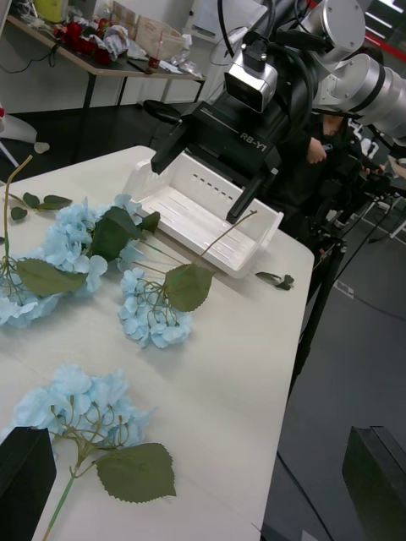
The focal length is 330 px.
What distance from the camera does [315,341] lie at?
202.7 centimetres

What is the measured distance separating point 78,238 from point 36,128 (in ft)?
7.88

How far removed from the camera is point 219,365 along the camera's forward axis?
0.60 meters

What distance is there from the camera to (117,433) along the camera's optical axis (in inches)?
15.60

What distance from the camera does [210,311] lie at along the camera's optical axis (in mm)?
700

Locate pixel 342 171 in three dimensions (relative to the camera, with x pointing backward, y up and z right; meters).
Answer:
(-1.028, 0.311, 0.442)

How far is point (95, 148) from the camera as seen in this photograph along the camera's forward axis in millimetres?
2652

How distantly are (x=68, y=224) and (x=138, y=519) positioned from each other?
46.8cm

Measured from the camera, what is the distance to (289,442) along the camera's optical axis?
4.726ft

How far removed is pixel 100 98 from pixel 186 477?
3601 millimetres

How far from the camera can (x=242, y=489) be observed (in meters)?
0.46

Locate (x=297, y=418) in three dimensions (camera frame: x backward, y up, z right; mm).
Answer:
(-1549, -698, 451)

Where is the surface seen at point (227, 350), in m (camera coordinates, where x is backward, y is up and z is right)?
(-0.639, -0.154, 0.050)

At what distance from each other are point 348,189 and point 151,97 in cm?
358.0

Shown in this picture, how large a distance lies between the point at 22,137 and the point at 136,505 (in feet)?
8.31

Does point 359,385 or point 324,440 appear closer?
point 324,440

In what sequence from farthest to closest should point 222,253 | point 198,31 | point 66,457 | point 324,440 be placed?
point 198,31
point 324,440
point 222,253
point 66,457

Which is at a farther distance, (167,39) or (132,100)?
(132,100)

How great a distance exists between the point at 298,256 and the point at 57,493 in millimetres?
889

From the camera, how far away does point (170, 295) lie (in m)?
0.59

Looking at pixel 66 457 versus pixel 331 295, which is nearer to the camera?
pixel 66 457

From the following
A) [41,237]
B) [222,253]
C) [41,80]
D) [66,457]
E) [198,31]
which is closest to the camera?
[66,457]

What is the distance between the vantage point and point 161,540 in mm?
379
